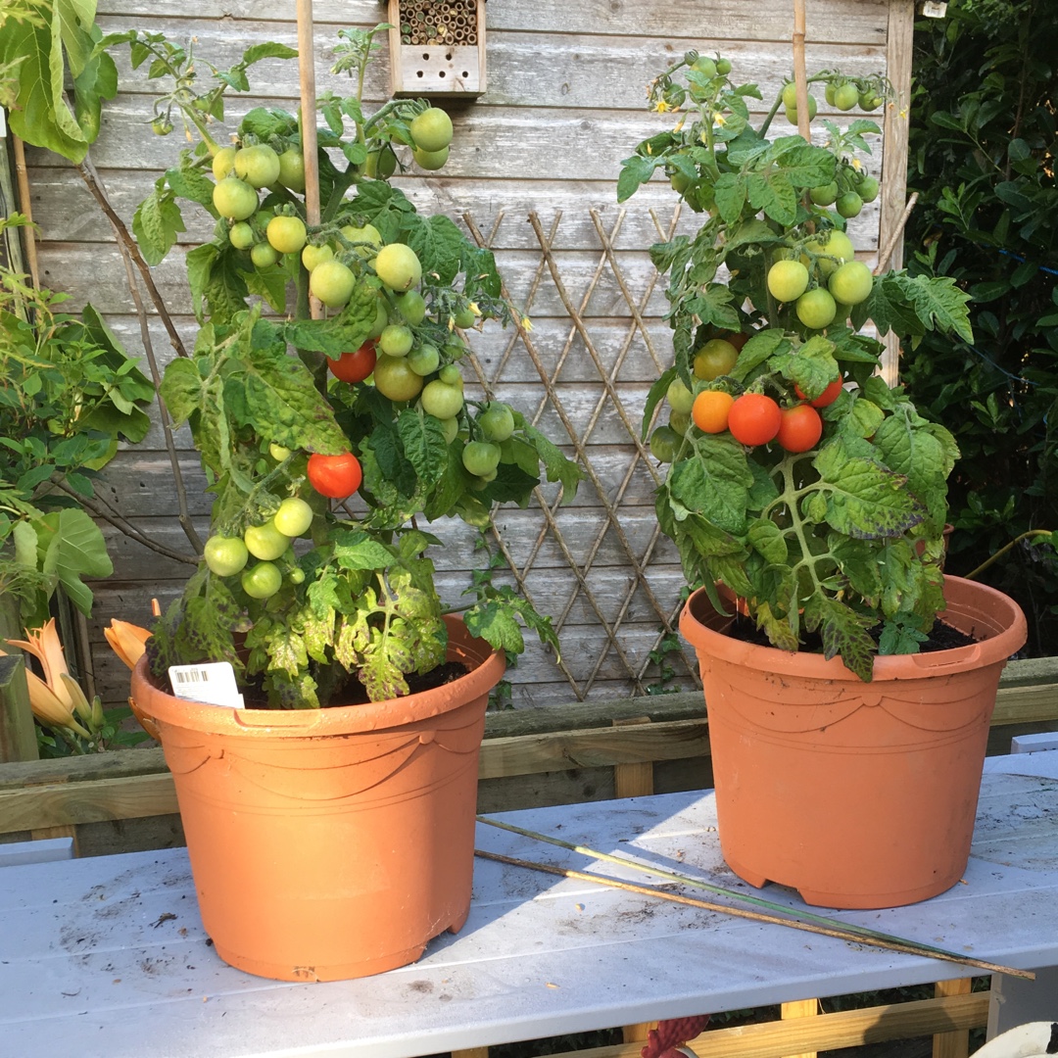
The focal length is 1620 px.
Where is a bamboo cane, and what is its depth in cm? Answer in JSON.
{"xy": [762, 916], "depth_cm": 142.1}
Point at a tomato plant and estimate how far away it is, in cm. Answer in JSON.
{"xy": [286, 397], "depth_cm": 126.4}
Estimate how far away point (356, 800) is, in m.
1.33
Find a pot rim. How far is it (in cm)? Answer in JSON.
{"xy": [330, 715], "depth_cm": 129.2}
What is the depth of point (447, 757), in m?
1.37
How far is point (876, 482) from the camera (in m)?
1.36
